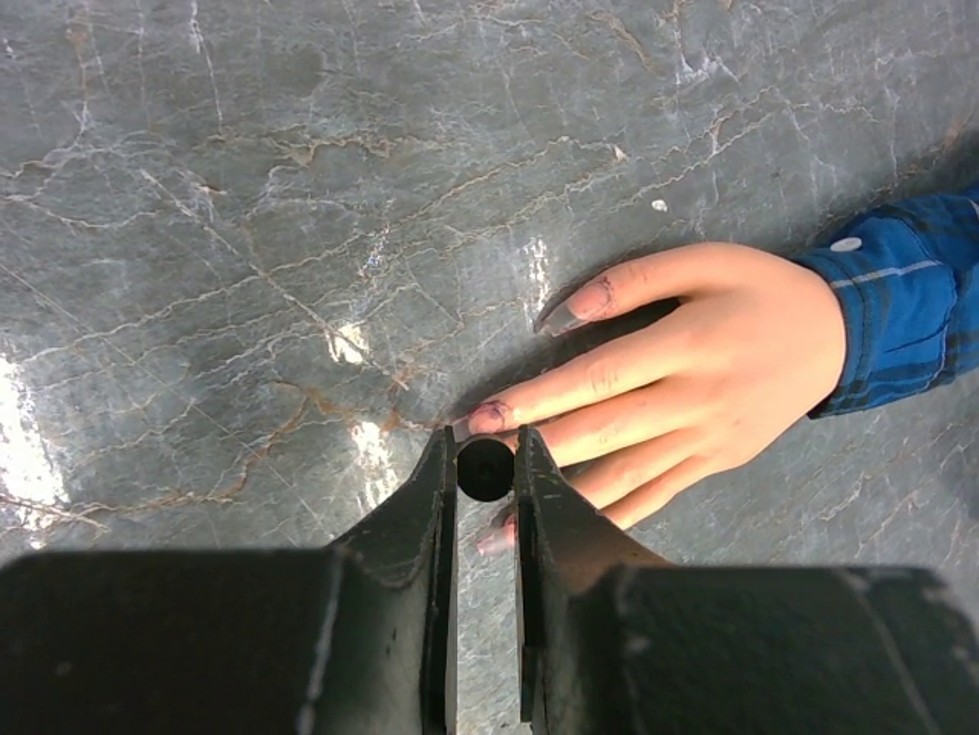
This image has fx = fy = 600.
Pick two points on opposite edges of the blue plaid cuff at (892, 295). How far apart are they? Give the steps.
Physical span: about 8.9 cm
Opposite edges: (885, 205), (901, 399)
Apparent span = sqrt((901 - 885)^2 + (399 - 205)^2) = 195 px
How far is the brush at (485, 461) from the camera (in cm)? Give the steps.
Physical span: about 1.7 cm
Opposite edges: (485, 437), (485, 501)
Apparent span = 501 - 437 = 64 px
Depth = focal length * physical span / apparent span = 600 * 1.7 / 64 = 15.9 cm
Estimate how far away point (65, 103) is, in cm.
13.9
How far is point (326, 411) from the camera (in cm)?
17.9
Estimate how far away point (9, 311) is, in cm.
13.9
